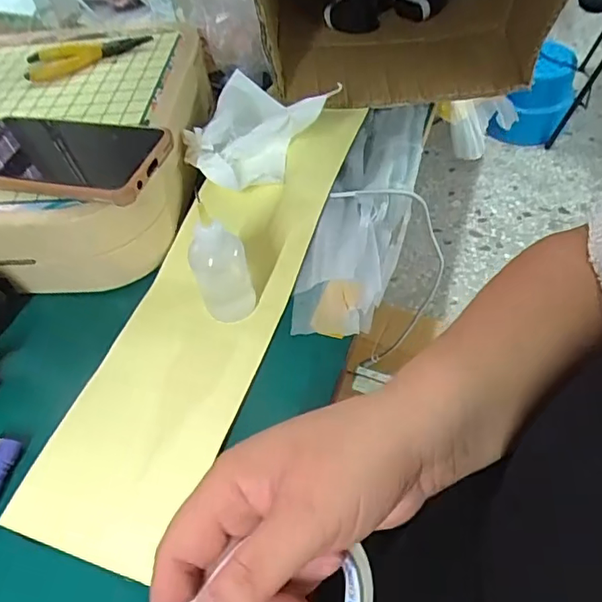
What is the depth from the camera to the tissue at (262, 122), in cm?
45.4
